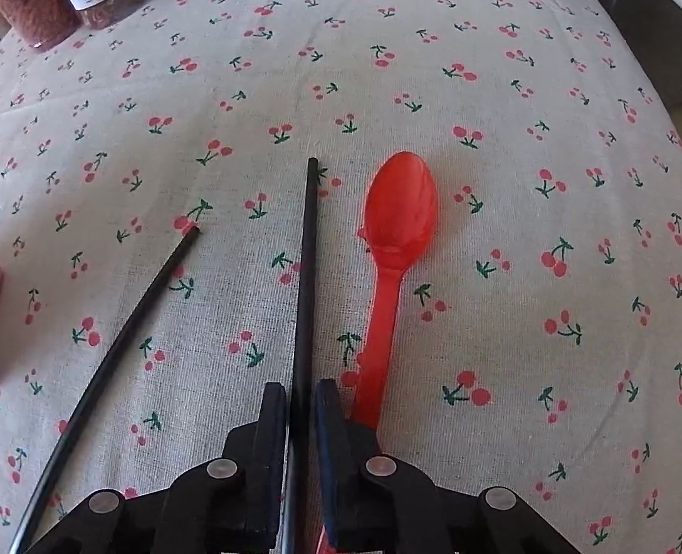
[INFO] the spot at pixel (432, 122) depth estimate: 16.3 cm.
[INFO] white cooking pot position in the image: Can't see any white cooking pot.
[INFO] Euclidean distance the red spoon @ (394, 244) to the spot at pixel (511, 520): 9.8 cm.
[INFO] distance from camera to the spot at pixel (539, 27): 19.0 cm.
